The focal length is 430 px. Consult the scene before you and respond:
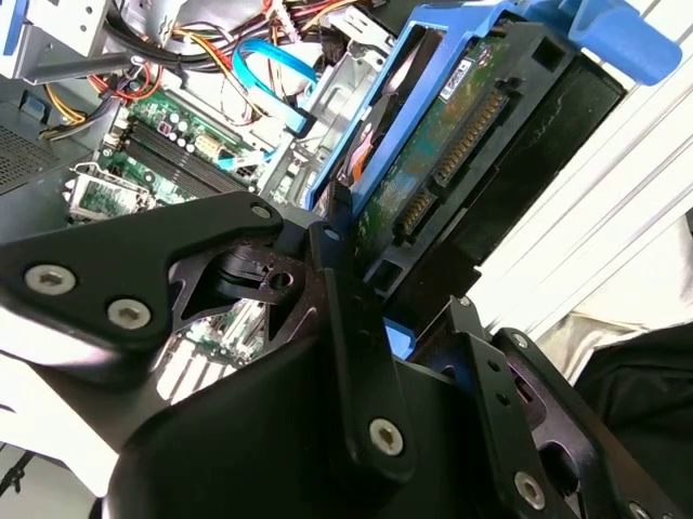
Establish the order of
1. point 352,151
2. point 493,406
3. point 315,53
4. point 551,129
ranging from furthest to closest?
1. point 315,53
2. point 352,151
3. point 551,129
4. point 493,406

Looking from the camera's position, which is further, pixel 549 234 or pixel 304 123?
pixel 549 234

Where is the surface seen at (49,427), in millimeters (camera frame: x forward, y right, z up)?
(65, -46, -26)

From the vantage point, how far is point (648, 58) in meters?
0.094

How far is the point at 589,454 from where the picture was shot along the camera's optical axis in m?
0.094

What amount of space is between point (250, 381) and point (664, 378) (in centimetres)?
87.2

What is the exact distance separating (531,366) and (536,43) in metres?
0.083

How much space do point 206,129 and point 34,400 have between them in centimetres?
36.8

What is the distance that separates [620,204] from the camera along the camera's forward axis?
42.0 centimetres

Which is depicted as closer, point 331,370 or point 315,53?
point 331,370

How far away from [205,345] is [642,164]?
506mm

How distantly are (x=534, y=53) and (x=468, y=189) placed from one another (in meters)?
0.036

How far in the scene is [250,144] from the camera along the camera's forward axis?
0.405 meters

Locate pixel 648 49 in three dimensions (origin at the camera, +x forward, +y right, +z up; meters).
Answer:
(0.093, 0.067, 0.046)

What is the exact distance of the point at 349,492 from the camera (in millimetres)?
61

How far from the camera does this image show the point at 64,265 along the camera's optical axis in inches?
2.68

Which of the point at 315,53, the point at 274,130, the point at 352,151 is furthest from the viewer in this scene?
the point at 274,130

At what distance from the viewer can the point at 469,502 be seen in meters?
0.072

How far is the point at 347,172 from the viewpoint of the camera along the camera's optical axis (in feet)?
0.615

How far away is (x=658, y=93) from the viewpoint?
373mm

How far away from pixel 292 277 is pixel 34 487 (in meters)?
1.720

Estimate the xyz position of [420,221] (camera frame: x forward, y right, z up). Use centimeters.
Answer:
(12.2, 2.2, 1.0)

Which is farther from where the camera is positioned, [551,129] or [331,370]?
[551,129]
